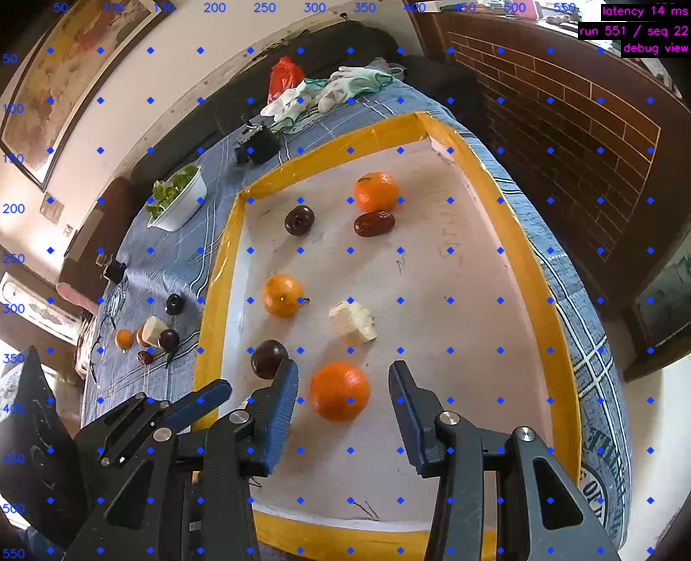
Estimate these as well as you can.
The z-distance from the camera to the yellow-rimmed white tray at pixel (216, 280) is 22.3 cm.
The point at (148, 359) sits 29.1 cm from the camera.
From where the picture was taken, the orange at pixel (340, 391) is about 13.5 cm away.
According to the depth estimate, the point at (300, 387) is 18.0 cm from the camera.
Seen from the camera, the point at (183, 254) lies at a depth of 37.4 cm.
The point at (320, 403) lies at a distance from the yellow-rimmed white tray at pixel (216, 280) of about 15.2 cm.
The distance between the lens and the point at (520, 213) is 16.9 cm.
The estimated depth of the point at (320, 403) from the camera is 13.7 cm.
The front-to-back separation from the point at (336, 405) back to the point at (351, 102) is 22.3 cm.
